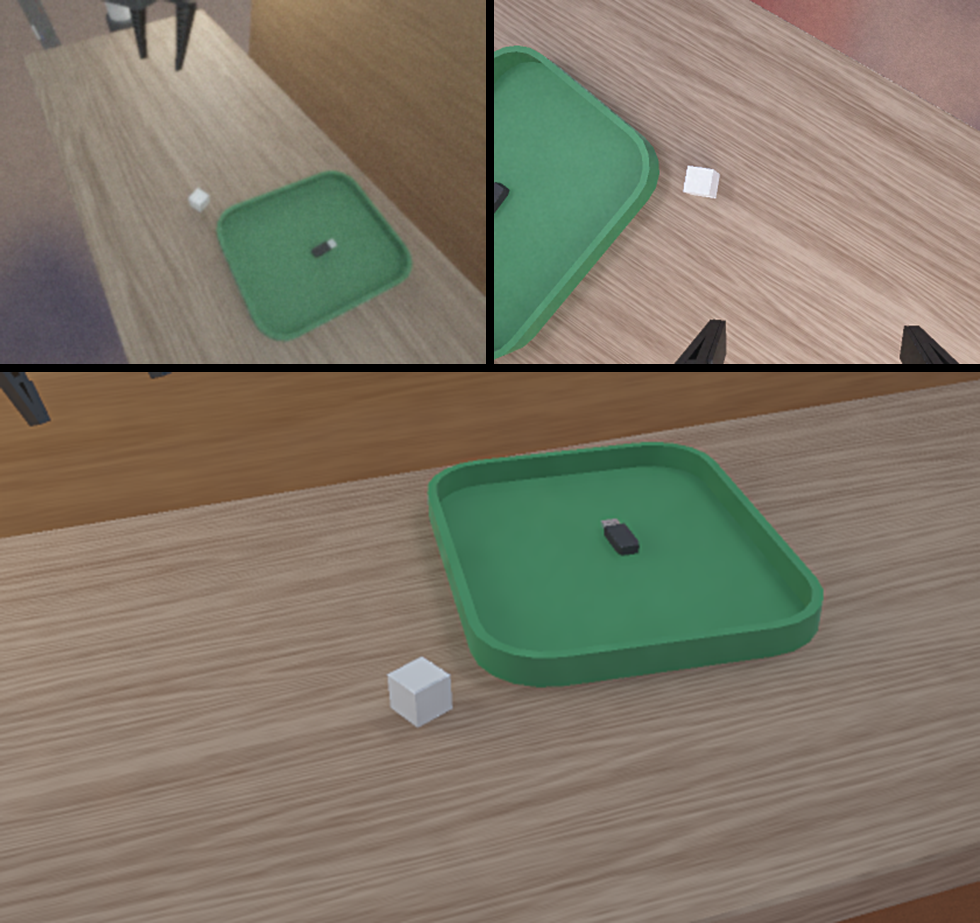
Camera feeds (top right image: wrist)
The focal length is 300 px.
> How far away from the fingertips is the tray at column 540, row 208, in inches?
13.9 inches
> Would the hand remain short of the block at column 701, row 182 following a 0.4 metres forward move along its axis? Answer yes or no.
No
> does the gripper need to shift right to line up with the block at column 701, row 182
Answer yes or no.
No
